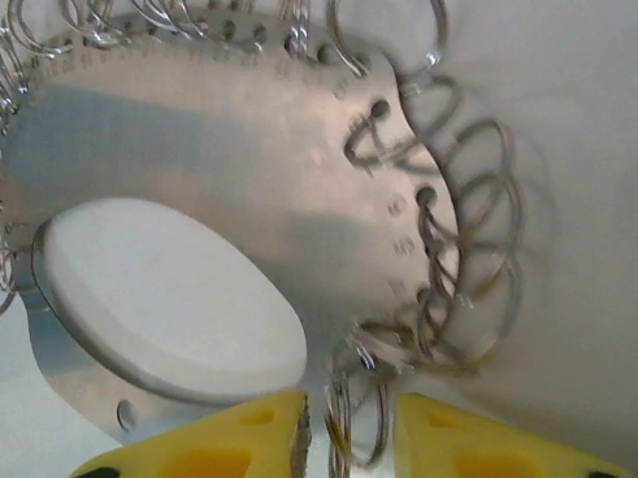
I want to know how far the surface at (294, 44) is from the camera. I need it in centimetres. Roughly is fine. 11 cm
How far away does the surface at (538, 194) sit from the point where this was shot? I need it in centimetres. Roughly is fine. 8 cm
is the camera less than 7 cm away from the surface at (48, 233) no
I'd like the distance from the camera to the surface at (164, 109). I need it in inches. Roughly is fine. 5 in
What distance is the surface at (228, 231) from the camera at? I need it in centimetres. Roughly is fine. 12 cm
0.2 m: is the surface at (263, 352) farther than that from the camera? no
